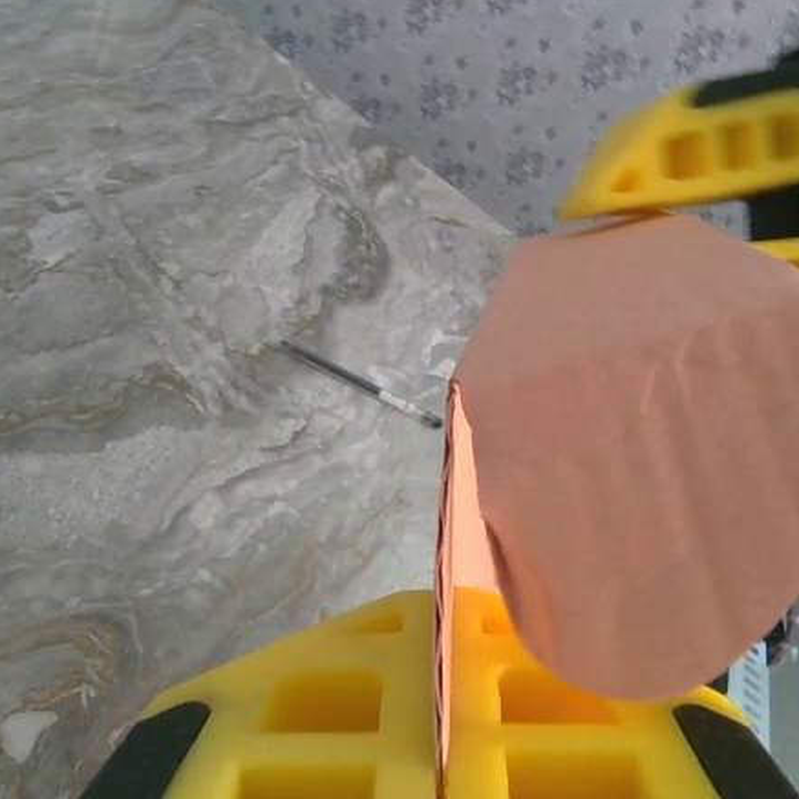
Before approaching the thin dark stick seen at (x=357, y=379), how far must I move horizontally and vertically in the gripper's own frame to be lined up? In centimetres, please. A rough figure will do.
6 centimetres to the left and 16 centimetres down
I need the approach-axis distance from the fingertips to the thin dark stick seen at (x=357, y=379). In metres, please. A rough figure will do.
about 0.39 metres
